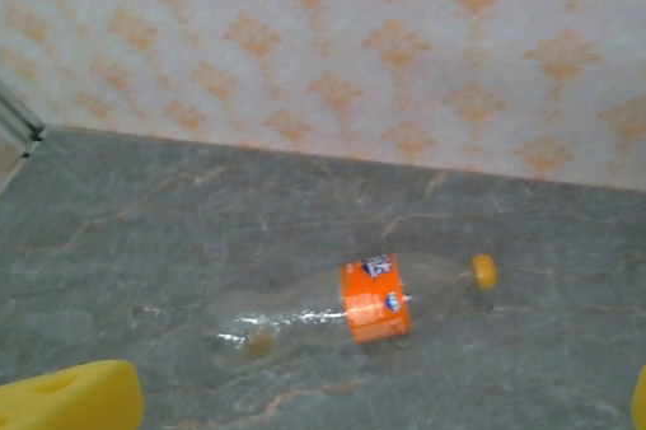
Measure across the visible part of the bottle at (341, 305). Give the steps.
Physical size ≈ 25.1 cm
Endpoints: (207, 336), (495, 271)
Size in pixels = √((495 - 207)² + (336 - 271)²) = 295 px
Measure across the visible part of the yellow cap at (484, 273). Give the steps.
Physical size ≈ 2.9 cm
Endpoints: (484, 255), (484, 288)
Size in pixels = 288 - 255 = 33 px
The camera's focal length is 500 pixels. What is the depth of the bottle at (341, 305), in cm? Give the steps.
Distance from the camera = focal length · physical size / size in pixels = 500 · 25.1 / 295 = 42.5 cm
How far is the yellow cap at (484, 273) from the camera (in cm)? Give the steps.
Distance from the camera = focal length · physical size / size in pixels = 500 · 2.9 / 33 = 43.9 cm
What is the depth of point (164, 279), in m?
0.525
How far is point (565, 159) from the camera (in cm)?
50.4
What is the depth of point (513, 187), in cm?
53.2
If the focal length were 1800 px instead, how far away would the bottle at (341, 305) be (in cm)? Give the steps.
Distance from the camera = focal length · physical size / size in pixels = 1800 · 25.1 / 295 = 153.2 cm
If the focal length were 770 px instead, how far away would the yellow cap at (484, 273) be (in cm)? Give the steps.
Distance from the camera = focal length · physical size / size in pixels = 770 · 2.9 / 33 = 67.7 cm
